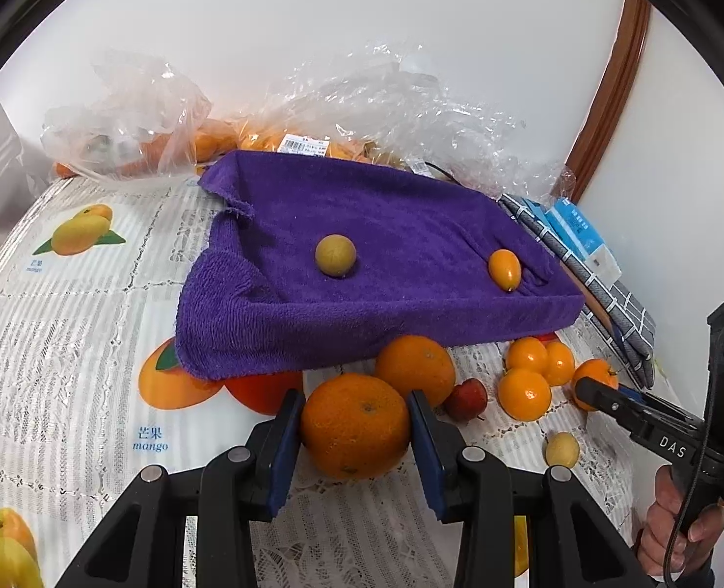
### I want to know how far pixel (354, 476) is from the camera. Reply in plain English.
It's roughly 92 mm from the lens.

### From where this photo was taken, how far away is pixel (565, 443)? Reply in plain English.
Estimated at 136 mm.

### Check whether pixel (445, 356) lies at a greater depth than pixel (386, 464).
Yes.

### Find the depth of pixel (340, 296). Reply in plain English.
Roughly 185 mm.

